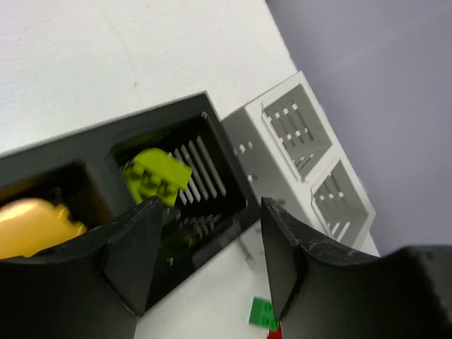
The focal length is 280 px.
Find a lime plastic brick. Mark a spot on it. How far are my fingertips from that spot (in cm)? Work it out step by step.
Where the fingertips would meet: pixel (210, 203), depth: about 14.9 cm
Lime plastic brick: pixel (154, 173), depth: about 21.8 cm
Forward = object depth - fingertip depth = 21.8 - 14.9 = 6.9 cm
Right of the fingertips: about -4.7 cm
Down from the fingertips: about -1.6 cm
Total distance = sqrt(forward^2 + right^2 + down^2) = sqrt(6.9^2 + (-4.7)^2 + (-1.6)^2) = 8.5 cm
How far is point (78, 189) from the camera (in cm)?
16.8
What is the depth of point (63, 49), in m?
0.278
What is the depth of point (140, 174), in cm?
21.4
